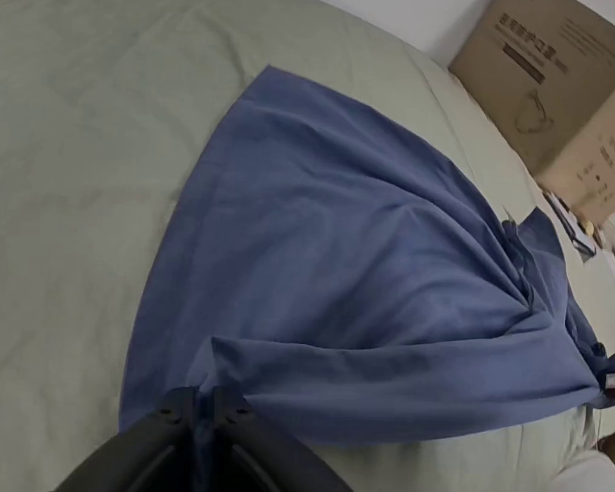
From the surface at (373, 273) to the surface at (67, 258) it is 0.197m.
In this image, the depth of the surface at (104, 32) is roughly 0.298m.
From the lens, the blue shirt @ (346, 256) is about 0.242m away.
The photo places the surface at (148, 133) at a depth of 0.235m.
